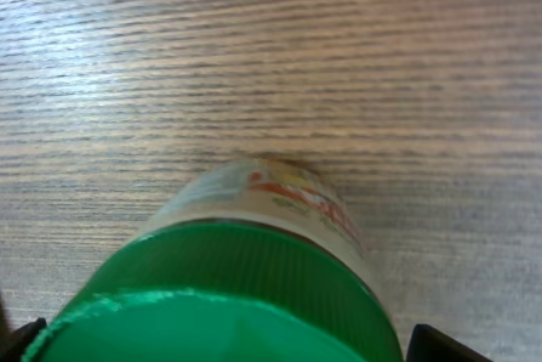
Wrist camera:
fingertips—the green-lidded jar distance in centimeters?
=> 5 cm.
